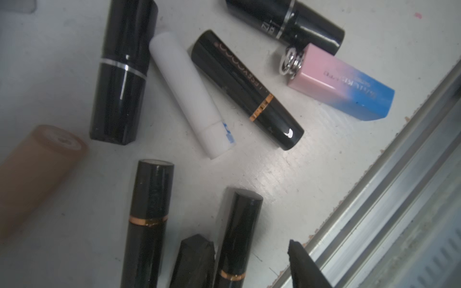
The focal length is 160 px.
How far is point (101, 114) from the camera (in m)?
0.084
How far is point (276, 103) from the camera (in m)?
0.099
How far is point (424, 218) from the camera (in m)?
0.148
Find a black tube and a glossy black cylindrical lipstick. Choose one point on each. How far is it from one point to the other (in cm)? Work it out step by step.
Black tube: at (154, 174), depth ≈ 9.0 cm
Glossy black cylindrical lipstick: at (213, 57), depth ≈ 9.4 cm
Offset in the image plane ≈ 7.1 cm
Depth offset = 9.4 − 9.0 = 0.4 cm
Straight-line distance = √(offset in the image plane² + depth offset²) = √(7.1² + 0.4²) = 7.1 cm
